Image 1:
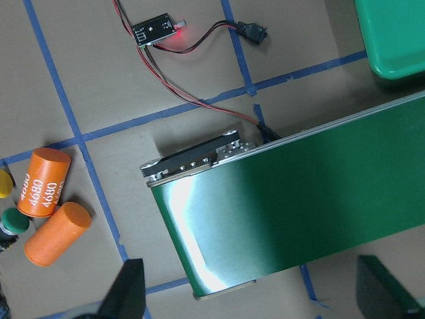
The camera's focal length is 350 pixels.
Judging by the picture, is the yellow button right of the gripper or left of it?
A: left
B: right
A
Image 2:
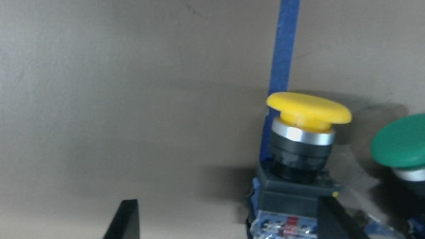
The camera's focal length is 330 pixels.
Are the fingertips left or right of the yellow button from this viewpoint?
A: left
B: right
A
